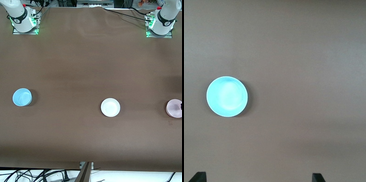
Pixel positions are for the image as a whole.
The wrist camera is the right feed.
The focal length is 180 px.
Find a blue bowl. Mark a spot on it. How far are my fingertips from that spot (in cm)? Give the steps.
Where the fingertips would meet: at (260, 177), depth: about 16.4 cm
Blue bowl: at (226, 96), depth: about 56.4 cm
Ahead = object depth - fingertip depth = 56.4 - 16.4 = 40.0 cm
Right of the fingertips: about -13.4 cm
Down from the fingertips: about -10.8 cm
Straight-line distance = sqrt(ahead^2 + right^2 + down^2) = sqrt(40.0^2 + (-13.4)^2 + (-10.8)^2) = 43.5 cm
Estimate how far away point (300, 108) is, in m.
0.583
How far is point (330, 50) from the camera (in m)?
0.555
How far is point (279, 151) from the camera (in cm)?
60.3
